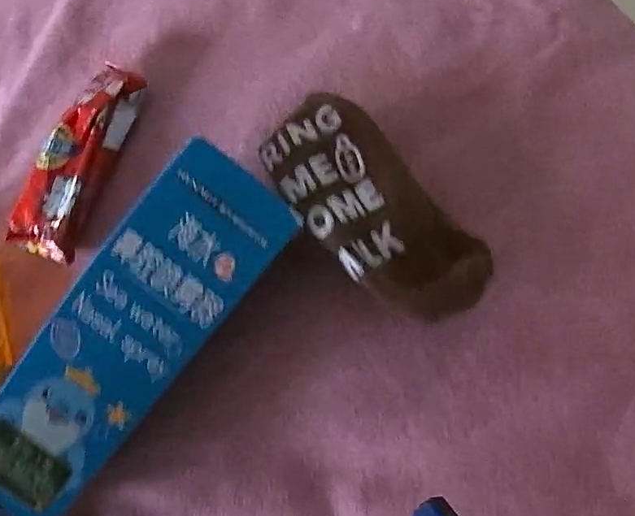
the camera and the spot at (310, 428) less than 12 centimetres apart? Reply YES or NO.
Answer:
NO
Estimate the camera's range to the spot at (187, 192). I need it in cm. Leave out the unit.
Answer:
15.5
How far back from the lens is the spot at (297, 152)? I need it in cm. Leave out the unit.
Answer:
17.4
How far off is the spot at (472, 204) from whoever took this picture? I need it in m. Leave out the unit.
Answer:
0.191
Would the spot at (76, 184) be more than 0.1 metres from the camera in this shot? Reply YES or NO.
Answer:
YES
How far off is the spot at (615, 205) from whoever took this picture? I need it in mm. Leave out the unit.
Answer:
185
